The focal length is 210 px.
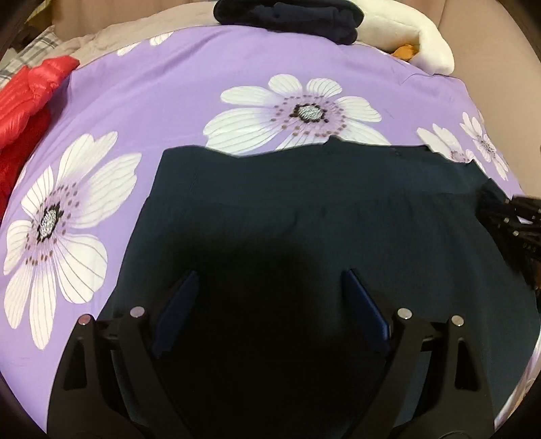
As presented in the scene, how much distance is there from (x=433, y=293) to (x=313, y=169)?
5.21 inches

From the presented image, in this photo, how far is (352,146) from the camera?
0.570 ft

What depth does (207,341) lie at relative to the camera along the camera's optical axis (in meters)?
0.094

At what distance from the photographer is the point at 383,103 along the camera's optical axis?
0.928 ft

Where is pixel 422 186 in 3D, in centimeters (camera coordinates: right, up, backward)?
(14.3, 2.7, -15.6)

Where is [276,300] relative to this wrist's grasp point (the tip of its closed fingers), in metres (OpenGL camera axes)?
(0.004, -0.013, 0.023)

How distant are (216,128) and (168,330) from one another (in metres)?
0.189

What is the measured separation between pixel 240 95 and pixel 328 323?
0.269 meters

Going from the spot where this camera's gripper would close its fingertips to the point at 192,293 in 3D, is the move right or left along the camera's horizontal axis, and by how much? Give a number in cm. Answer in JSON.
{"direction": "left", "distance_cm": 4.1}

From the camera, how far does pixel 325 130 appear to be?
215mm

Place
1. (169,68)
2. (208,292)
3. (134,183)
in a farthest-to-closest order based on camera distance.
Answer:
(169,68) → (134,183) → (208,292)

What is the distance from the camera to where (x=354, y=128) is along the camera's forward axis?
0.225 m

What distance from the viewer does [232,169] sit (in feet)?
0.482

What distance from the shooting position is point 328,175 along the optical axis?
5.99 inches

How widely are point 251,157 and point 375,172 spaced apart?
0.104 meters

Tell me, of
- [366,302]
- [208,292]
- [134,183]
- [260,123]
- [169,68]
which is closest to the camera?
[366,302]

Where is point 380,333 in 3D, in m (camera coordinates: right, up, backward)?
(0.043, -0.047, -0.063)

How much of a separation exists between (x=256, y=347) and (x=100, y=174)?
21.2 centimetres

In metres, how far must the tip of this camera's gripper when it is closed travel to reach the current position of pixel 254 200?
0.046

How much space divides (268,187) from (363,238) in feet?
0.238

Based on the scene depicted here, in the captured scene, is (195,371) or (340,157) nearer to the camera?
(195,371)

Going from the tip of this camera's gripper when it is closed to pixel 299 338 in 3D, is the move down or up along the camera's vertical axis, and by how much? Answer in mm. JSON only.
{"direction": "down", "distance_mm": 33}

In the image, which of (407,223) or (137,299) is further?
(407,223)

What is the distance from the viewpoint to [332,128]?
0.218m

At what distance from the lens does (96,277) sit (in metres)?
0.111

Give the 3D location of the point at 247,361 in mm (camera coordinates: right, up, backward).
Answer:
(-12, -79, -90)

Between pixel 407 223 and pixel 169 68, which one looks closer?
pixel 407 223
